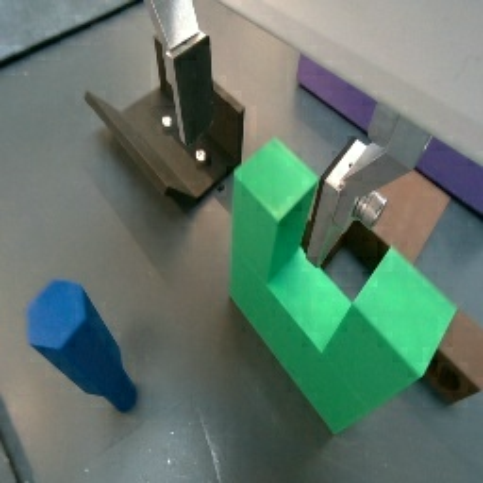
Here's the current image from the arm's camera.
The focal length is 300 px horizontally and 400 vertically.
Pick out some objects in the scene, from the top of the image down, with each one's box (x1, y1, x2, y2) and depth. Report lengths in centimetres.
- dark metal bracket: [85, 38, 245, 202], 29.2 cm
- purple bar: [298, 57, 483, 215], 26.7 cm
- green U-shaped block: [230, 140, 457, 432], 13.6 cm
- brown block: [374, 172, 449, 262], 23.2 cm
- blue hexagonal peg: [26, 281, 138, 411], 10.7 cm
- brown block: [425, 311, 483, 402], 17.9 cm

